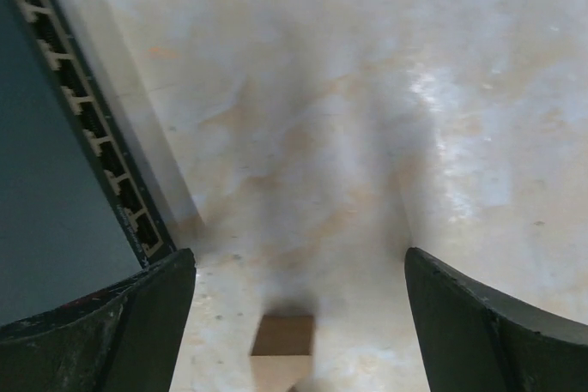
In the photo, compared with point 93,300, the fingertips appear higher.
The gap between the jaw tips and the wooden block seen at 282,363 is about 1.7 inches.
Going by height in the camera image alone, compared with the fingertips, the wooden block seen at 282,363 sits lower.
